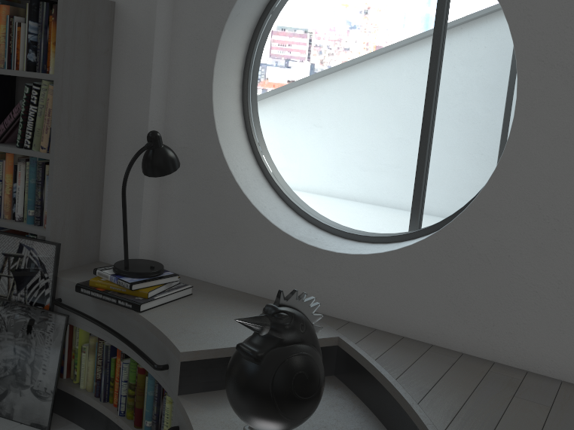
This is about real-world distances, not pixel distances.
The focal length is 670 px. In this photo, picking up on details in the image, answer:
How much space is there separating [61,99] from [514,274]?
2.19 meters

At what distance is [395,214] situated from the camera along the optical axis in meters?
22.8

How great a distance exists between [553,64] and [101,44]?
84.4 inches

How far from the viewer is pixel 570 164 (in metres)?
2.50

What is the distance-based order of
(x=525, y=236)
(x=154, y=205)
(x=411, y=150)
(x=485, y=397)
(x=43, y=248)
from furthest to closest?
(x=411, y=150) → (x=154, y=205) → (x=43, y=248) → (x=525, y=236) → (x=485, y=397)

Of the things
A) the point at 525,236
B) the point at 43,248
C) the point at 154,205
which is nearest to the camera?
the point at 525,236

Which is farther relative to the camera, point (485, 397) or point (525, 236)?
point (525, 236)

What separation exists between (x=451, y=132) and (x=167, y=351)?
38029 millimetres

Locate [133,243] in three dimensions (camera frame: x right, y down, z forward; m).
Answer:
(-0.79, 0.15, 3.49)

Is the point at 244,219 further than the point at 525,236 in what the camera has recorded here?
Yes

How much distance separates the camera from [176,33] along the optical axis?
11.0ft

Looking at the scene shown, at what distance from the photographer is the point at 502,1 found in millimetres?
2553

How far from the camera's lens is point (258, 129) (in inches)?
819

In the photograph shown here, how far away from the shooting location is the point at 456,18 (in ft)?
159

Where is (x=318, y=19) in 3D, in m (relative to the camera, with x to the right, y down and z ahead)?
(1.59, -9.93, 33.46)

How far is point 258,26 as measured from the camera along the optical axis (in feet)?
11.2

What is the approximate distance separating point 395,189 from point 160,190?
20.0 meters

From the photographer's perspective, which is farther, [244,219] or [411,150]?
[411,150]

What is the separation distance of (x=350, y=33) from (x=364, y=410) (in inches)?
1288

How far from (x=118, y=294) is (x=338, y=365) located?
1.01 meters

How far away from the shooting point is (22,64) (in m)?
3.29

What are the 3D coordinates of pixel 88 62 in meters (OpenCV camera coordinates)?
(-0.98, -0.76, 3.29)

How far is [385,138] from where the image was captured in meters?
23.1
